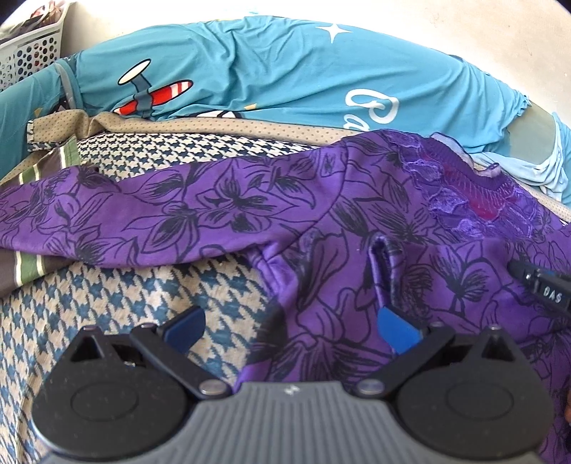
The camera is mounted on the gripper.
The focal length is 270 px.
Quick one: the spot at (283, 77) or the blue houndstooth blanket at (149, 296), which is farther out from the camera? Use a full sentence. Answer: Of the blue houndstooth blanket at (149, 296) and the spot at (283, 77), the more remote from the camera is the spot at (283, 77).
